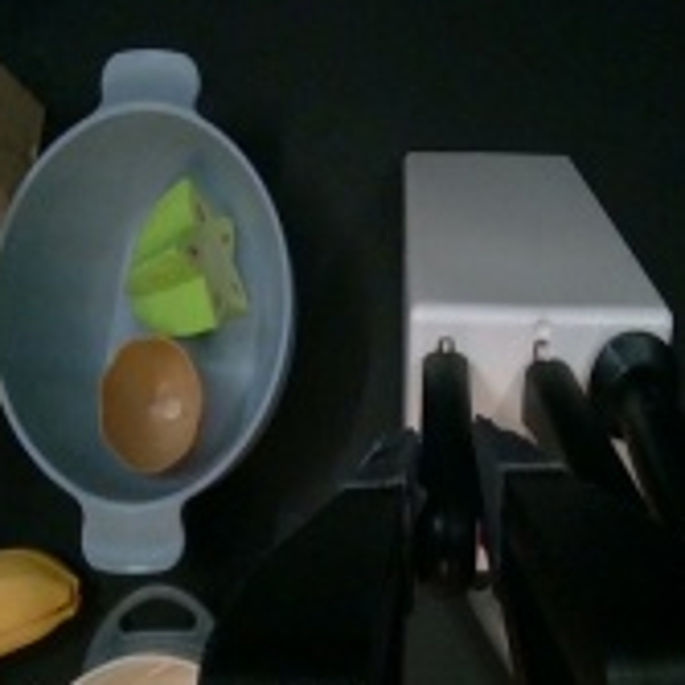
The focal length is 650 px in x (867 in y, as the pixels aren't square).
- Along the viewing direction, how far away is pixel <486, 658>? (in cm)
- 26.2 cm
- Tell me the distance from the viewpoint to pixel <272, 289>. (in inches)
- 10.1 in
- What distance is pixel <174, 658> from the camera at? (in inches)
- 9.4 in
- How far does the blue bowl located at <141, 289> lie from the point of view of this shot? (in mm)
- 251 mm
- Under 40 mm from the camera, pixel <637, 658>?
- No
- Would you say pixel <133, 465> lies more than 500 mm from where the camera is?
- No
